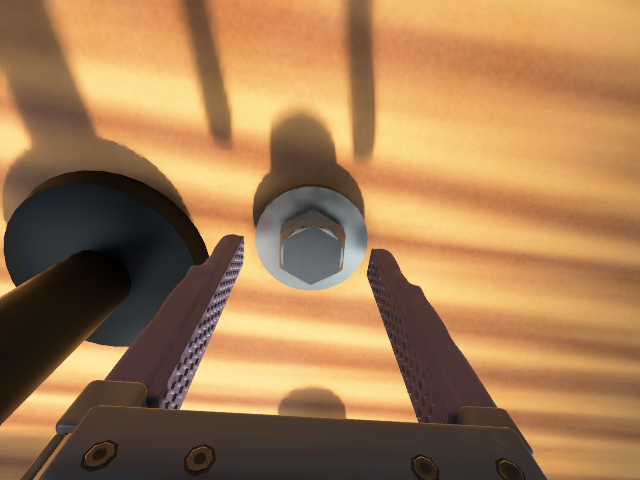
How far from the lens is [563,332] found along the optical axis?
0.23 meters

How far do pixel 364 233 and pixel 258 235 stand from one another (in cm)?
6.3

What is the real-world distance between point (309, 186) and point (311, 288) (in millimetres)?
66

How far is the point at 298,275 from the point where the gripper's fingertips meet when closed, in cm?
1.3

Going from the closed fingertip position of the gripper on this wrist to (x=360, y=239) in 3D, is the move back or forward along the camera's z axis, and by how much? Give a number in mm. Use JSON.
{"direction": "forward", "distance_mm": 19}

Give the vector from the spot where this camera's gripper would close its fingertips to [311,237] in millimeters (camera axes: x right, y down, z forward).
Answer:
(2, -10, -4)

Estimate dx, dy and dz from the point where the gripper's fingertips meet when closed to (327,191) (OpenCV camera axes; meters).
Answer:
(0.011, -0.036, 0.007)

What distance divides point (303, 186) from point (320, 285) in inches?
2.54

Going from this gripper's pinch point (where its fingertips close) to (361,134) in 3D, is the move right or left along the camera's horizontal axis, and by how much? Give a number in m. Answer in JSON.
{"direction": "right", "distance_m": 0.030}

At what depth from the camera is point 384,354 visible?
0.23m

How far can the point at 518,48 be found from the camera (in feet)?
0.52

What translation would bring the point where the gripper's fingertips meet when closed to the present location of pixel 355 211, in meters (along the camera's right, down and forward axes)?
(0.028, -0.025, 0.012)

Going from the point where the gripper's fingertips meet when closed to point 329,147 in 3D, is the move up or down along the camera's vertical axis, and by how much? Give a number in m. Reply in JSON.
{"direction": "up", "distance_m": 0.061}

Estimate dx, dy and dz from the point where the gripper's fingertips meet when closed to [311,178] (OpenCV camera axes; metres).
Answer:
(0.002, -0.045, 0.012)

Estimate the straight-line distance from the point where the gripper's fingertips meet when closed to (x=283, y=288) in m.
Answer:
0.05

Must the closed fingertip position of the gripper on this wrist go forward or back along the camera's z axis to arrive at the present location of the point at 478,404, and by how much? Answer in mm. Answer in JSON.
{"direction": "back", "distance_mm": 90}

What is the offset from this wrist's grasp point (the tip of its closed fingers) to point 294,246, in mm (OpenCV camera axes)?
(-7, -5, -3)

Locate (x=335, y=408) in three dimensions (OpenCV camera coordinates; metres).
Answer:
(0.013, 0.137, 0.251)

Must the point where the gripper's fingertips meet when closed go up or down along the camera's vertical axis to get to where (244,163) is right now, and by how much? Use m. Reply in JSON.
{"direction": "up", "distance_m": 0.052}

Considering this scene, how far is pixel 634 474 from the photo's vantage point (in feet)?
0.98
